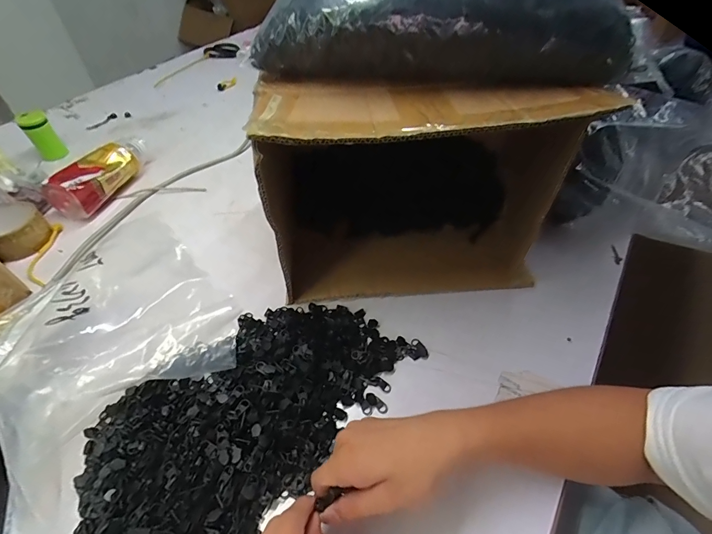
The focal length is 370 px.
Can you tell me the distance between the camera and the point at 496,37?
34.9 centimetres

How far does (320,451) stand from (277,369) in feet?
0.322

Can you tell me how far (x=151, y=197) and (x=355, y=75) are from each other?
1.507 ft

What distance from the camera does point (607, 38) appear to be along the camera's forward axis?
1.279 ft

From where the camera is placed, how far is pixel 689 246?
1.580 feet

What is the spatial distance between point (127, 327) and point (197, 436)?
4.93 inches

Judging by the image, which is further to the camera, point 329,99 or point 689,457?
point 329,99

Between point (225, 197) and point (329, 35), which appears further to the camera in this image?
point (225, 197)

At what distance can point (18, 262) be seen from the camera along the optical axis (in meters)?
0.563

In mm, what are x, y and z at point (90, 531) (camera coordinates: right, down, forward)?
(-235, 234, 328)

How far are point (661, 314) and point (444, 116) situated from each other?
46.3 cm

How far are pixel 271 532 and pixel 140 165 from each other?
0.680 m

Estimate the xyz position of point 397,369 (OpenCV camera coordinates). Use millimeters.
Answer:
(48, 120, 433)

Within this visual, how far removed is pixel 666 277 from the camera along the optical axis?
1.670ft

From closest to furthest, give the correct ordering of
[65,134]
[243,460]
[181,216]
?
[243,460]
[181,216]
[65,134]

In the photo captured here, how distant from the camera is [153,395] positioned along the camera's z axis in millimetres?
407

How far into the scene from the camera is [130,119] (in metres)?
0.852

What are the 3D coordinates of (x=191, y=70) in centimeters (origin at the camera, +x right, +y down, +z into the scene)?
(-45.1, -53.7, 101.7)

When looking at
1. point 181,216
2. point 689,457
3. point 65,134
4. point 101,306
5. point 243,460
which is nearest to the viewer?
point 689,457

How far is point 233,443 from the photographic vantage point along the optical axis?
36.3 cm

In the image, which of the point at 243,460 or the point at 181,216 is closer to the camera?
the point at 243,460

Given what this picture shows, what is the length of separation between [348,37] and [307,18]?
4.3 centimetres

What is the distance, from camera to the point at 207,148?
31.10 inches
